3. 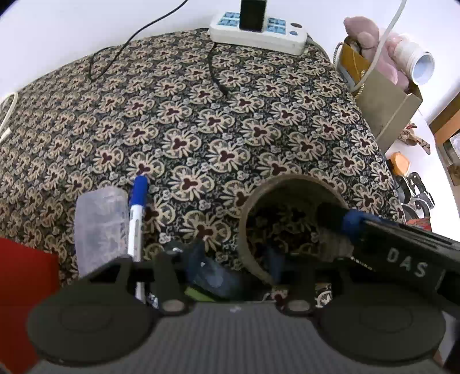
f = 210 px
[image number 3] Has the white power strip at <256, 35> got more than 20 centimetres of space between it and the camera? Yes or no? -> Yes.
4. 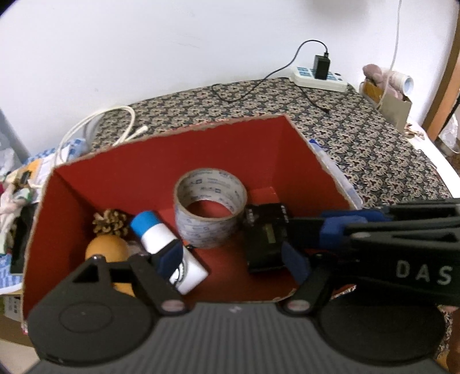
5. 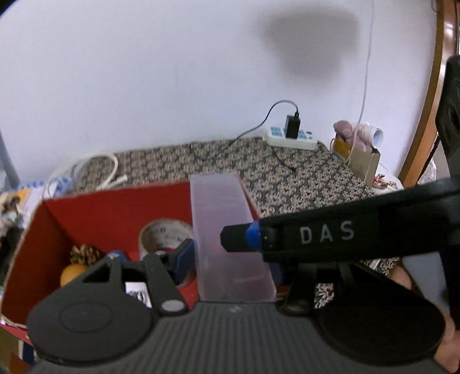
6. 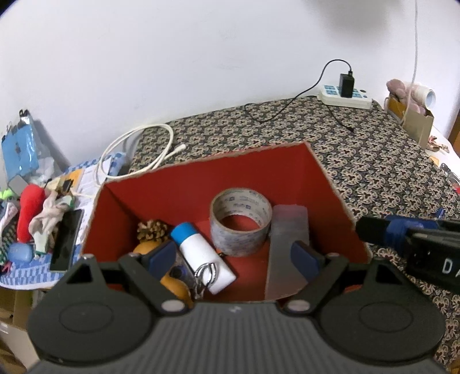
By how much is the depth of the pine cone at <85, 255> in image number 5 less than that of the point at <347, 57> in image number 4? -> 32.3 centimetres.
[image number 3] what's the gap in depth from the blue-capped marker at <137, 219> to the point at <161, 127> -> 6.2 centimetres.
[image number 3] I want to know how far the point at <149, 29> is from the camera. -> 30.3 centimetres.
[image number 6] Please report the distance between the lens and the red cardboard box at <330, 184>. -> 21.0 centimetres.
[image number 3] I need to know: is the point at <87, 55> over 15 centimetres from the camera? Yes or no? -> Yes.
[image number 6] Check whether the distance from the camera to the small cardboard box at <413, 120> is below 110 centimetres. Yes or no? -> Yes.
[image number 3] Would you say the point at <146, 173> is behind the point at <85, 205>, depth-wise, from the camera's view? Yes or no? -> Yes.
